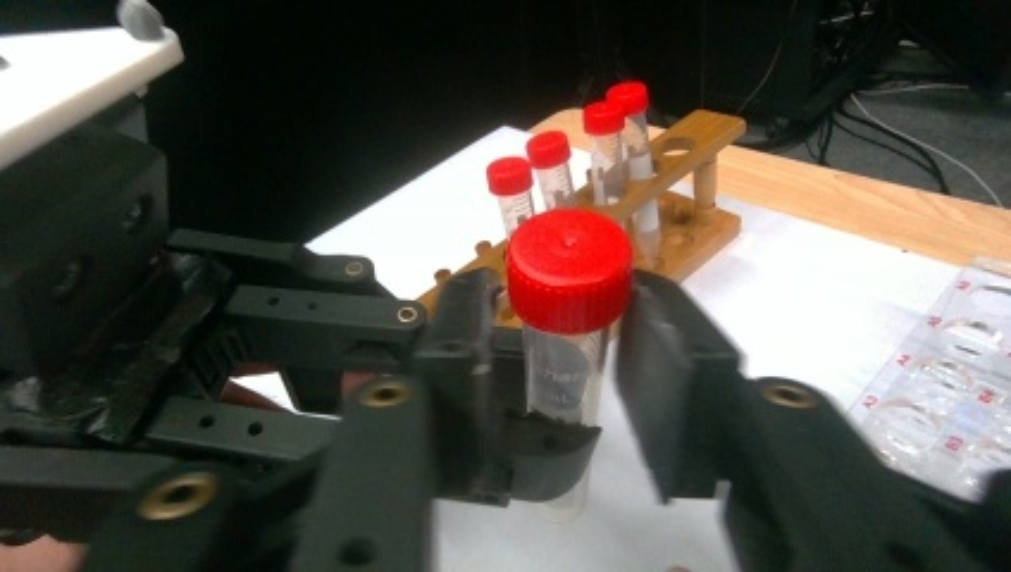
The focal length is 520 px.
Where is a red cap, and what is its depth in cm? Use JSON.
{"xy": [571, 246], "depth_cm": 8.4}
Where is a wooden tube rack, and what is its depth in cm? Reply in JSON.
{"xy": [699, 227], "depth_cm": 35.4}
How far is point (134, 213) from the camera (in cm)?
10.7
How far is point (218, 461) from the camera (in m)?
0.099
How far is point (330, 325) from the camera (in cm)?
12.8
